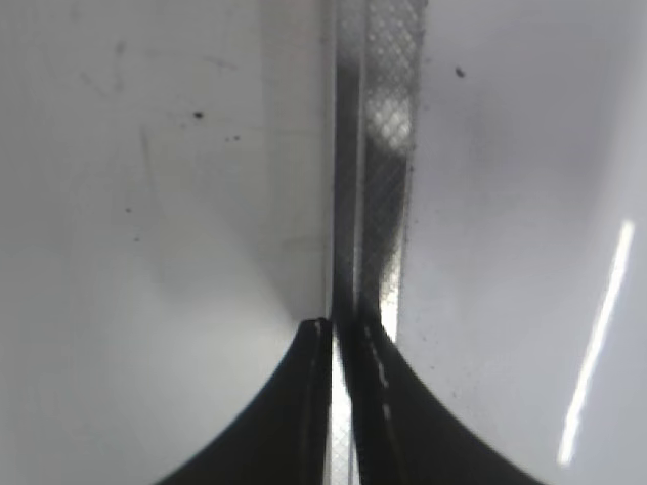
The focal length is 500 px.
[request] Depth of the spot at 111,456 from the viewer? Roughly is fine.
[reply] 144 mm
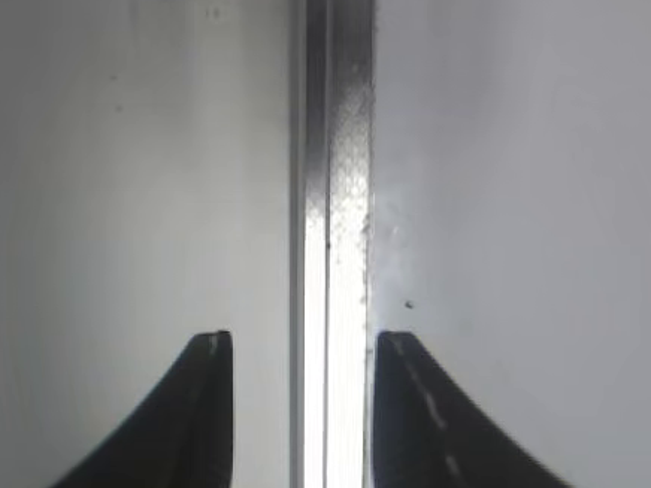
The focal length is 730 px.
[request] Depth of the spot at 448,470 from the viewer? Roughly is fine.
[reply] 82 mm
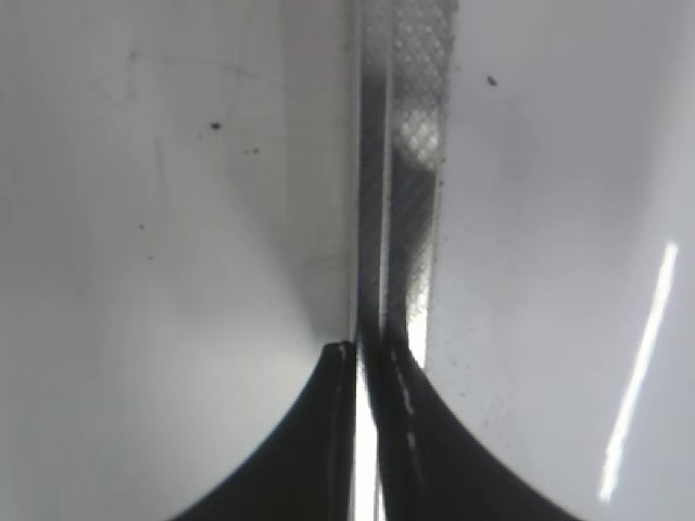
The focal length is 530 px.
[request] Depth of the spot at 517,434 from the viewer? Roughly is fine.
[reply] 139 mm
